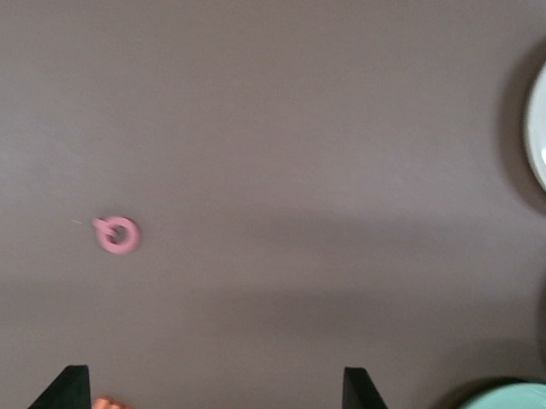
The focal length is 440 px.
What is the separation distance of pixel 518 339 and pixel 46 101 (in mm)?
522

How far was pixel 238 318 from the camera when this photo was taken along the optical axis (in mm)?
408

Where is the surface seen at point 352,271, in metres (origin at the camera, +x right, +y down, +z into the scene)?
(0.077, 0.066, 0.430)

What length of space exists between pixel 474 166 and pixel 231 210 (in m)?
0.249

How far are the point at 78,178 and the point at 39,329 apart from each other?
14.1cm

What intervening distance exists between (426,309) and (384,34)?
0.274 metres

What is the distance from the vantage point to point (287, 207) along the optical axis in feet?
1.361

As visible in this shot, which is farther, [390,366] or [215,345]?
[390,366]

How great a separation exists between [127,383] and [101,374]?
0.025 m

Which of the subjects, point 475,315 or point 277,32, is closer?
point 277,32

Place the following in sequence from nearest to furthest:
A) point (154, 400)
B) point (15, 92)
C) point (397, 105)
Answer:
point (15, 92) → point (154, 400) → point (397, 105)

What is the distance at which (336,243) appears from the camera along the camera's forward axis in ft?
1.397

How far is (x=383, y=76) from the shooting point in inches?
16.93

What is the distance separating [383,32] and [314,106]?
0.098 meters

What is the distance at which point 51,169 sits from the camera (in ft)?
1.216

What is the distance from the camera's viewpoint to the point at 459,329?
1.496 ft

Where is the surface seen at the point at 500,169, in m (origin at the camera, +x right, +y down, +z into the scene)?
(0.230, -0.035, 0.459)

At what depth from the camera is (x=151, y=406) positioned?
0.395 metres

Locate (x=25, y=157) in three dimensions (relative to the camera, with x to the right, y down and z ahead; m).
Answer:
(-0.215, -0.041, 0.366)

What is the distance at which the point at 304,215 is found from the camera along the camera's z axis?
41.8cm

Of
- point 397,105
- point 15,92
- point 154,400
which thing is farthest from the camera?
point 397,105

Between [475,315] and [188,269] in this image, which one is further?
[475,315]

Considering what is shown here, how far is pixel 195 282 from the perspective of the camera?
0.399 meters
